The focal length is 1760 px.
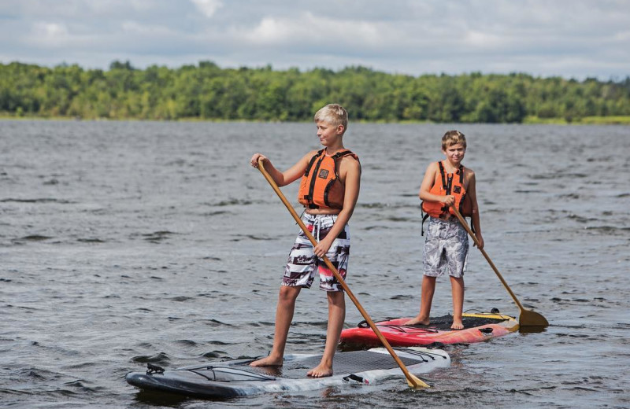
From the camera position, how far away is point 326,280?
14.4 metres

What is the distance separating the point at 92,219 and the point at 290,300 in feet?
86.4

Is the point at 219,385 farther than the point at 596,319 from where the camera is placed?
No

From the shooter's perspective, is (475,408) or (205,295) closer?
(475,408)

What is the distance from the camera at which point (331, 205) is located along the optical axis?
47.5 ft

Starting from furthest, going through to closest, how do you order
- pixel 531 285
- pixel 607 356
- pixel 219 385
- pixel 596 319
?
pixel 531 285
pixel 596 319
pixel 607 356
pixel 219 385

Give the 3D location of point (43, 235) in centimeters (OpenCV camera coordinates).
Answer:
(-538, 62, 3494)

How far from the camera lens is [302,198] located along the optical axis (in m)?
14.7

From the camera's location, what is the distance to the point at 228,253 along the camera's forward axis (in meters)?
31.8

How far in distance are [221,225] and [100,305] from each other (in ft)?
58.9

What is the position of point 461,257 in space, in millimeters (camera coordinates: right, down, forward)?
(1575, 570, 18875)

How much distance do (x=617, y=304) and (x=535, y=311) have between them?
1.28 metres

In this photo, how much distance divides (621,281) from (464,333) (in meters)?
8.10

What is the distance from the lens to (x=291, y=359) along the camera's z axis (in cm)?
1608

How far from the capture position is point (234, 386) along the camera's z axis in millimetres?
14375

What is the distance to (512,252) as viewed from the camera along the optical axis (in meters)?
32.5

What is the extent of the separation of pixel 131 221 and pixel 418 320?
21.8 meters

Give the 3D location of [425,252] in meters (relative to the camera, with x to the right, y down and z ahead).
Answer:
(1.21, 0.52, 19.27)

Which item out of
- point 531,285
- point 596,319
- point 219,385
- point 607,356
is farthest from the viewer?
point 531,285

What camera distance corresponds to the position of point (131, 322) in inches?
811

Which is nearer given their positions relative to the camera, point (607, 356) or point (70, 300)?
point (607, 356)

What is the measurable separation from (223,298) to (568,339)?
5.88 metres

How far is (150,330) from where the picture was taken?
1991 cm
